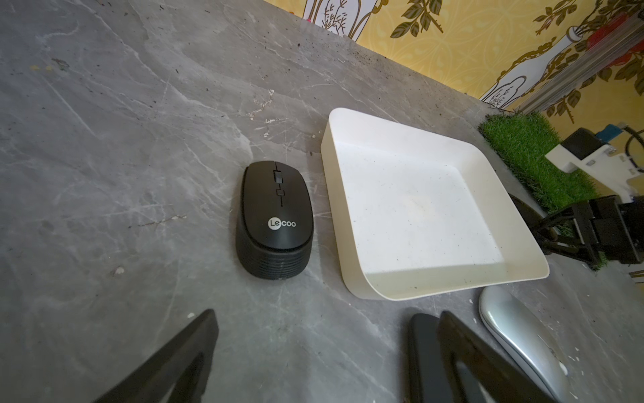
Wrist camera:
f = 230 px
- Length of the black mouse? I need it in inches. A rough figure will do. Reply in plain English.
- It measures roughly 4 in.
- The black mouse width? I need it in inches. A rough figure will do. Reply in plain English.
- The black mouse: about 2 in.
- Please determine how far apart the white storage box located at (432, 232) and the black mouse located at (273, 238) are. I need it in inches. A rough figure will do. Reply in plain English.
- Close to 8 in.
